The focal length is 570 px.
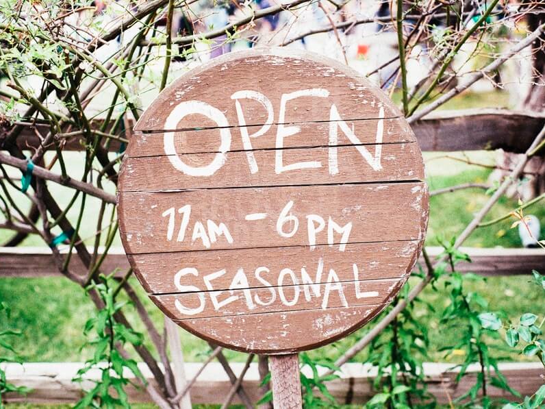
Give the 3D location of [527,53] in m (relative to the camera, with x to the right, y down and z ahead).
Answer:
(1.40, -0.83, 3.13)

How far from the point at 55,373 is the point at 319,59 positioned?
1958 millimetres

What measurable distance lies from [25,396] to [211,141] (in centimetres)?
187

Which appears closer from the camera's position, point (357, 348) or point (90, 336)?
point (357, 348)

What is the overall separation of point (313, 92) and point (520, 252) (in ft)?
5.46

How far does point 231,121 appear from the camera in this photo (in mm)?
1215

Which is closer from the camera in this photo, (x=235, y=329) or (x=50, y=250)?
(x=235, y=329)

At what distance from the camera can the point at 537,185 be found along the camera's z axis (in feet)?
15.5

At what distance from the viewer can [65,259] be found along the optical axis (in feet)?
7.97

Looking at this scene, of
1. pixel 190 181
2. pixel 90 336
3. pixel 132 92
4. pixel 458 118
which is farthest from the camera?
pixel 90 336

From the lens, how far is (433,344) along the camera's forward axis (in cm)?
327

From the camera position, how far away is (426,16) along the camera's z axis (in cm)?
186

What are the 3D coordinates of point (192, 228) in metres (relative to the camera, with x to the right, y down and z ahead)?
(-0.17, 0.05, 1.24)

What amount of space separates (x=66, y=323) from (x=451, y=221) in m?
3.01

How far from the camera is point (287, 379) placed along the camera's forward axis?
1.35 meters

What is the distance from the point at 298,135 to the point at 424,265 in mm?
1369

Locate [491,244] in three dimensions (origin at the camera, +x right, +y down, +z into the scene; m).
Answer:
(1.67, 0.31, 4.31)

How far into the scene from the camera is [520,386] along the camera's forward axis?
7.78ft

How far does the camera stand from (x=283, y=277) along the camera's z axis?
1.26m

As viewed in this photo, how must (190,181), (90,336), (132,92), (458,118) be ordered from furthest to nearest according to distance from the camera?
(90,336), (458,118), (132,92), (190,181)

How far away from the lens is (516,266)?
97.3 inches

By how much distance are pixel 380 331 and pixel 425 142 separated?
32.3 inches

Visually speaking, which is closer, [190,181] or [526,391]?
[190,181]
